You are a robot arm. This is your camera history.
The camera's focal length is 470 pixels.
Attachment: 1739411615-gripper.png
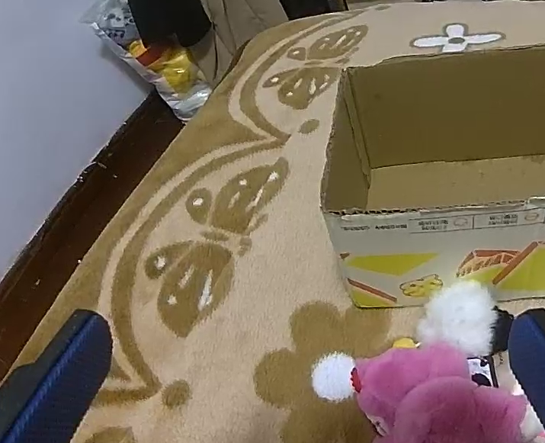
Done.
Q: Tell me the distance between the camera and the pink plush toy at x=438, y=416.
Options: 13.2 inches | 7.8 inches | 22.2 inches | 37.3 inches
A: 7.8 inches
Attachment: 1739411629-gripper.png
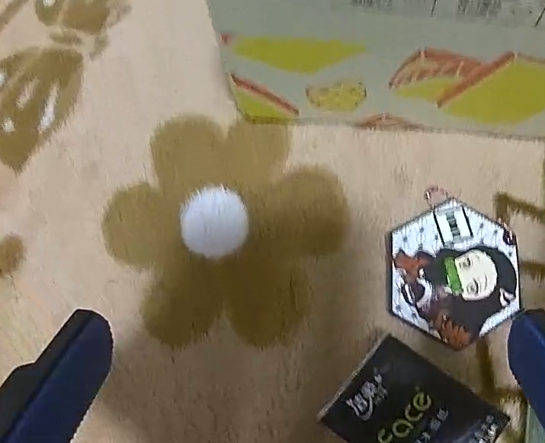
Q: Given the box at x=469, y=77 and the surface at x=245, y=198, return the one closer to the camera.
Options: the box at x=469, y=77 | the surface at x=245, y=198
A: the box at x=469, y=77
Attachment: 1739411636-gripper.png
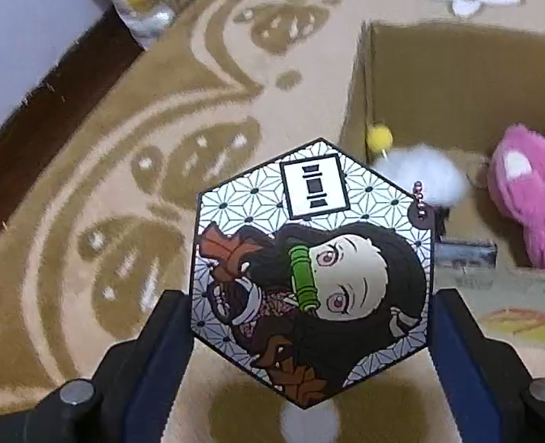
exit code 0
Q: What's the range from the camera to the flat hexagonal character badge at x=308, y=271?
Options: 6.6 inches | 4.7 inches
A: 4.7 inches
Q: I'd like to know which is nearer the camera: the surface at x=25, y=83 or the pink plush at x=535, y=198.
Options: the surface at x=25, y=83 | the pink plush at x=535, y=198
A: the pink plush at x=535, y=198
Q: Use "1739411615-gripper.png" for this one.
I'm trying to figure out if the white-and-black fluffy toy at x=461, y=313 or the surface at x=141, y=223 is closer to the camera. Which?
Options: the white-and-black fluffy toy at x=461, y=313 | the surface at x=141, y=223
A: the white-and-black fluffy toy at x=461, y=313
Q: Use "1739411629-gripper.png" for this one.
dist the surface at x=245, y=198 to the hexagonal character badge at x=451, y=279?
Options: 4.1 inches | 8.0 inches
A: 4.1 inches
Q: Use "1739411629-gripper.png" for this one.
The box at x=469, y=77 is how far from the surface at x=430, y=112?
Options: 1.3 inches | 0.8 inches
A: 1.3 inches
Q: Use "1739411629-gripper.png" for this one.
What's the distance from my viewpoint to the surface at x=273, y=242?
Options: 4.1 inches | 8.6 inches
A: 8.6 inches
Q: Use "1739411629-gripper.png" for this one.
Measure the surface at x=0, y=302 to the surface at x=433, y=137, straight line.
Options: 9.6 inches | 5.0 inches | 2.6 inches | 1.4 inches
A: 9.6 inches
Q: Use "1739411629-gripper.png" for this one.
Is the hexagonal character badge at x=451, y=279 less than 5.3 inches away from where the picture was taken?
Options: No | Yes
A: No
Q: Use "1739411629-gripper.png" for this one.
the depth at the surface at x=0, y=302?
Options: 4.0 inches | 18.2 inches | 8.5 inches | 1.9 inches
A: 8.5 inches
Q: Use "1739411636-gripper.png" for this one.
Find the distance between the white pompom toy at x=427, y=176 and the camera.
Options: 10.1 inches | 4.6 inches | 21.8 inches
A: 10.1 inches
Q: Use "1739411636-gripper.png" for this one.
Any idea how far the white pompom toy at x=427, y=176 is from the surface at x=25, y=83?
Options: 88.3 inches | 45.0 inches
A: 45.0 inches
